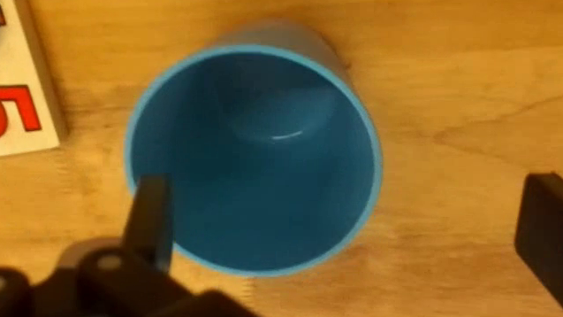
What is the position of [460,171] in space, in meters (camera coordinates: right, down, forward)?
(0.075, 0.005, 0.282)

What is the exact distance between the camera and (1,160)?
29.7 cm

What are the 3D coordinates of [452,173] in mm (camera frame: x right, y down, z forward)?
(72, 6, 282)

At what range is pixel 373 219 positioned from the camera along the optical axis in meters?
0.29

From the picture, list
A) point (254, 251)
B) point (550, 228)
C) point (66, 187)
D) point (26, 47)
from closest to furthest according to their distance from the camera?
point (550, 228), point (254, 251), point (26, 47), point (66, 187)

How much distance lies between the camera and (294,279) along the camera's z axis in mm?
311

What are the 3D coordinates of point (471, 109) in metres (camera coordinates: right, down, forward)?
(0.077, -0.020, 0.270)

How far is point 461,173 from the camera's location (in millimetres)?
282

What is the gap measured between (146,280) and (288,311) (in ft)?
0.72

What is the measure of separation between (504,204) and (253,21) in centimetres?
13.2

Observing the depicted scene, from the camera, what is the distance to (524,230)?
6.54 inches

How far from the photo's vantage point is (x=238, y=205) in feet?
0.77

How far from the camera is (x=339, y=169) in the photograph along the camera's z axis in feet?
0.77

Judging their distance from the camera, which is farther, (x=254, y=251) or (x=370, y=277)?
(x=370, y=277)

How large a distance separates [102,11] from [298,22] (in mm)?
82

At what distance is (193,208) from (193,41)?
0.264 ft

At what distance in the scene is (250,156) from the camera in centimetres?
27.1

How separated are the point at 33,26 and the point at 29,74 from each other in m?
0.02

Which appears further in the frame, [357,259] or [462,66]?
[357,259]

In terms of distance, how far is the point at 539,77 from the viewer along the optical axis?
262mm

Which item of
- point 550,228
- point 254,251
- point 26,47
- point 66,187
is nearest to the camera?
point 550,228

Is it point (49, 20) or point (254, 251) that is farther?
point (49, 20)
